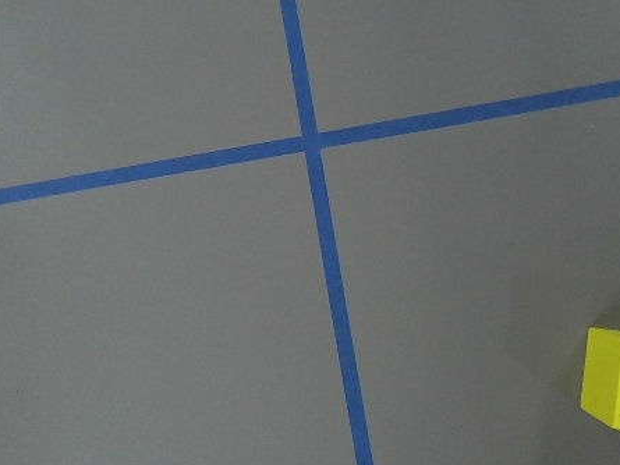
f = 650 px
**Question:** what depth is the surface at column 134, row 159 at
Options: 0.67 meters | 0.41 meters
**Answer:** 0.41 meters

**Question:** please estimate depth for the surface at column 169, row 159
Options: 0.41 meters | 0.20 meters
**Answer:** 0.41 meters

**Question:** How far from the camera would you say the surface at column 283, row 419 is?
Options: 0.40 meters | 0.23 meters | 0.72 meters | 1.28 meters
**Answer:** 0.40 meters

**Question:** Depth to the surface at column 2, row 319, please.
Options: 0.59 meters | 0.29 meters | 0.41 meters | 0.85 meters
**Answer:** 0.41 meters

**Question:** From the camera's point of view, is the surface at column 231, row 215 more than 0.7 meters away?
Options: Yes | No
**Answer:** No

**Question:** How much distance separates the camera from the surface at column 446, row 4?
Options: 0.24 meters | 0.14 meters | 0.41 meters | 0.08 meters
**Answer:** 0.41 meters

